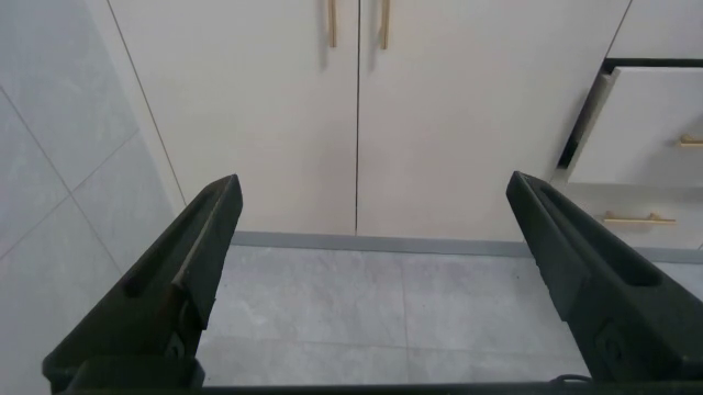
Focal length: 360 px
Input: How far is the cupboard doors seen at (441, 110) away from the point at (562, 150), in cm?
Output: ~27.8 cm
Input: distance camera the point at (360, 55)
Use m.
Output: ~0.617 m
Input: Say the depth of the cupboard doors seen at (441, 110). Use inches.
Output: ~26.8 in
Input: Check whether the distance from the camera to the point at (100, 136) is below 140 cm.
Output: yes
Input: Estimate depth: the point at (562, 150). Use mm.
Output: ~731 mm
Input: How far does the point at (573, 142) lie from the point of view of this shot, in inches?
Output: ~28.4 in
